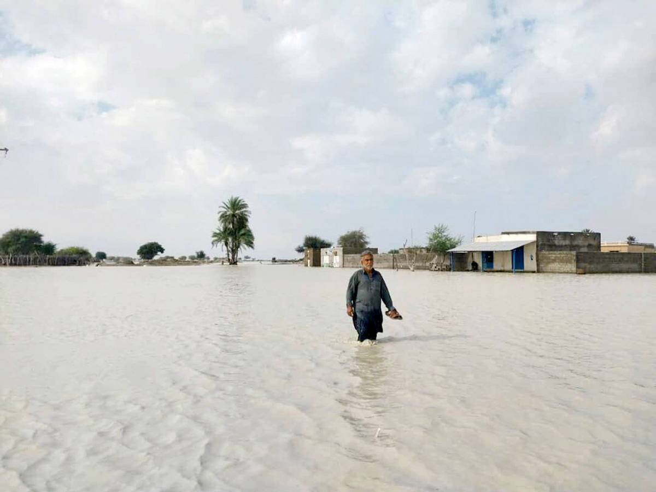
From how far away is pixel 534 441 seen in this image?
3.62 metres

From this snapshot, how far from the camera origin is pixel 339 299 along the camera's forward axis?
16.5 metres

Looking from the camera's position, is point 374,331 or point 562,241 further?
point 562,241

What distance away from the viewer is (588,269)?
3422cm

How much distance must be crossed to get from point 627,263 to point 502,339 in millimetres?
33196

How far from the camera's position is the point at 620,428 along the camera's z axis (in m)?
3.88

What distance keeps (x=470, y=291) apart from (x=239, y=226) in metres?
58.6

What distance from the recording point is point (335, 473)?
124 inches

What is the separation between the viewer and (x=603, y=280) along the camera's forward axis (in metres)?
26.5

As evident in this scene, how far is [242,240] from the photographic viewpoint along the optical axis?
74.8 meters

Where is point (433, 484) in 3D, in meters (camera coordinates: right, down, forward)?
(0.61, 1.37, 2.98)

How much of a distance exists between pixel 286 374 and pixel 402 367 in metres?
1.37

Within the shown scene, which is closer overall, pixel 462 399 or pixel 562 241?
pixel 462 399

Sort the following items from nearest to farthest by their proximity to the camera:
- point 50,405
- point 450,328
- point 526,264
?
1. point 50,405
2. point 450,328
3. point 526,264

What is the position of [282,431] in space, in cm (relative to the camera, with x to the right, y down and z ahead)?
(-34, 140, 393)

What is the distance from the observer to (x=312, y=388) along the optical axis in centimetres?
524

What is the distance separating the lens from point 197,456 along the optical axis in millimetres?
3418

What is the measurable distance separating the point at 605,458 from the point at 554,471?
449 millimetres

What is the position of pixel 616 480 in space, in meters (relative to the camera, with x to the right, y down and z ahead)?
(1.66, 1.34, 2.98)

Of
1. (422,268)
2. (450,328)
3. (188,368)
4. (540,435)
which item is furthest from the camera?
(422,268)

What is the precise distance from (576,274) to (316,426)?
33593 mm

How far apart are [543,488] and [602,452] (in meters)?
0.80

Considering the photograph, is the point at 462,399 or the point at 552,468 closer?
the point at 552,468
